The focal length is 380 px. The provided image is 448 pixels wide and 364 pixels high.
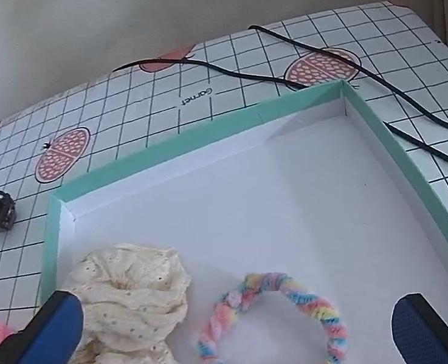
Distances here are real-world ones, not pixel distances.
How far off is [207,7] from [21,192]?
31.4 centimetres

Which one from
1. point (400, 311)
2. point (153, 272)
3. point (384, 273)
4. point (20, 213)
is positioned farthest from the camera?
point (20, 213)

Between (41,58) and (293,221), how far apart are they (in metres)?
0.449

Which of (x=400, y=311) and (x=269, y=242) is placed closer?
(x=400, y=311)

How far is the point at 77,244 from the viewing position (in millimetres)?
262

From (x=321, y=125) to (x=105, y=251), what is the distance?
170 mm

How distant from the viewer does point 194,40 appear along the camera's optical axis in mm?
475

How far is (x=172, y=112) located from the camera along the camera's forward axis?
13.09 inches

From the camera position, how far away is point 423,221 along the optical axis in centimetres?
18.7

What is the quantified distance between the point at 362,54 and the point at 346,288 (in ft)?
0.722

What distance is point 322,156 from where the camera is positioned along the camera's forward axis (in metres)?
0.245

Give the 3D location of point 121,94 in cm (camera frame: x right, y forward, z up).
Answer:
(-11.0, 38.3, 9.3)

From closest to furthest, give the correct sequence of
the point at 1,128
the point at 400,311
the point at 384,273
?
the point at 400,311 → the point at 384,273 → the point at 1,128

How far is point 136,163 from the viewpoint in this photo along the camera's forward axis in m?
0.263

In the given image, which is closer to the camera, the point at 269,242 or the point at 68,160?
the point at 269,242

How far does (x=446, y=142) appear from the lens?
0.729 feet

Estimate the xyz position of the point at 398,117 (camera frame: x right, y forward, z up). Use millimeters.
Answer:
(127, 249, 47)

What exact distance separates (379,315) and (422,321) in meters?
0.098

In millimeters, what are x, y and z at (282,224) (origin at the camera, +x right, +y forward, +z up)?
(35, 222, -25)

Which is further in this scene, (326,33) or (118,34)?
(118,34)

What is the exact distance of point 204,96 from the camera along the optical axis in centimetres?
33.3

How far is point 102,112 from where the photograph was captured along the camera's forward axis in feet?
1.222

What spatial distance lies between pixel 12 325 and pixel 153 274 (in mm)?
138
